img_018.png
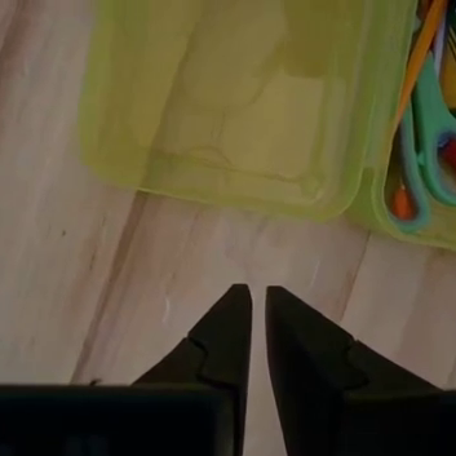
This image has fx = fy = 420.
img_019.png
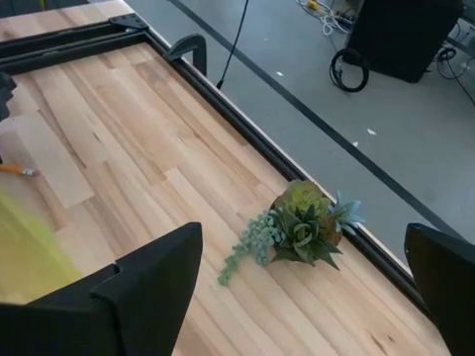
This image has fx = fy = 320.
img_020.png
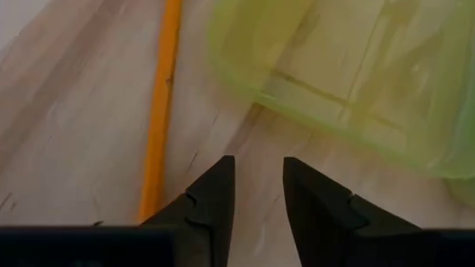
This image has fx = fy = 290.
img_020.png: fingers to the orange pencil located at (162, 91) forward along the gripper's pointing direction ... 0.022m
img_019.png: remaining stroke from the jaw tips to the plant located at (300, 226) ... 0.240m
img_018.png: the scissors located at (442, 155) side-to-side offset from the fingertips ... right: 0.121m
